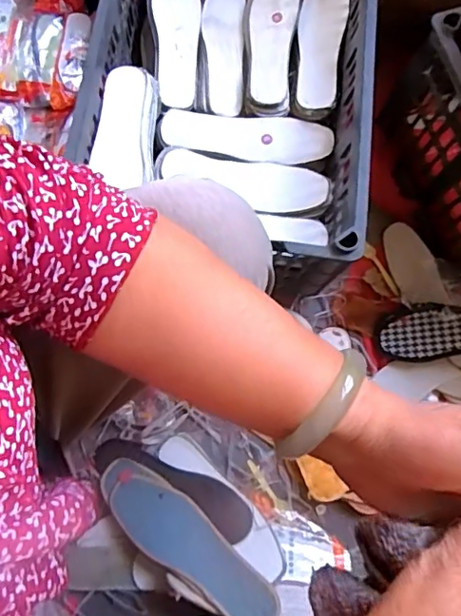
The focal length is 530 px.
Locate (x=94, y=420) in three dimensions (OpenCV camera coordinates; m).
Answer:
(-0.115, 0.094, 0.453)

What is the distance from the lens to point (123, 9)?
2.317 ft

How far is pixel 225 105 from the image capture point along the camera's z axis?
734 mm

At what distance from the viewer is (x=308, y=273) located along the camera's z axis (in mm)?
696

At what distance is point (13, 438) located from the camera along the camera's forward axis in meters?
0.28

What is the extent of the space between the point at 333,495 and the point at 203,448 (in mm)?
188

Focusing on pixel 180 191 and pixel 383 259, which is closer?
pixel 180 191

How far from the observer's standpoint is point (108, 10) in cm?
61.4

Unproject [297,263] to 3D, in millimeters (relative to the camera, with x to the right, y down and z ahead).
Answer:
(81, -56, 663)

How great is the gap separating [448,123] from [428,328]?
0.29m

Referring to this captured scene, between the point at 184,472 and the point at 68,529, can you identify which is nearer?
the point at 68,529

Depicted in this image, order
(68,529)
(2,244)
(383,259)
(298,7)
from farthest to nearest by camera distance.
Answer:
(383,259)
(298,7)
(68,529)
(2,244)

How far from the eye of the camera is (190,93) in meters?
0.73

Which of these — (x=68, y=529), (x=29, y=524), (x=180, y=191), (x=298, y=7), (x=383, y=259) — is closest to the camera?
(x=29, y=524)

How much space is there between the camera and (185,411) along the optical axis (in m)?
0.81

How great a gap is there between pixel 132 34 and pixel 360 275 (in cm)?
51.5

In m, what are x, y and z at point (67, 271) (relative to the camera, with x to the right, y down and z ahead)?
(-0.091, -0.020, 0.287)

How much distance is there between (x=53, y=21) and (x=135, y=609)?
3.112 ft

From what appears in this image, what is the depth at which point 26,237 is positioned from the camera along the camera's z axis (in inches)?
10.40

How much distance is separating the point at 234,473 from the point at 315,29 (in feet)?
2.12

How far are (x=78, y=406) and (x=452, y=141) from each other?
598 mm

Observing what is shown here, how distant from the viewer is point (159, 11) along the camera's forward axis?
2.423 ft

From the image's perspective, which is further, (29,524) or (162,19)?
(162,19)
